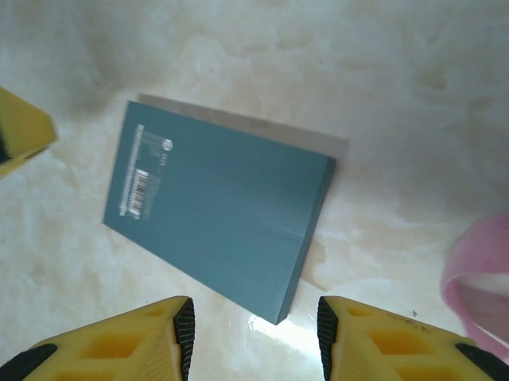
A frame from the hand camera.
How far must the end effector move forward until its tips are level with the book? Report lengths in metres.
0.087
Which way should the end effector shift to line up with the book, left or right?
left
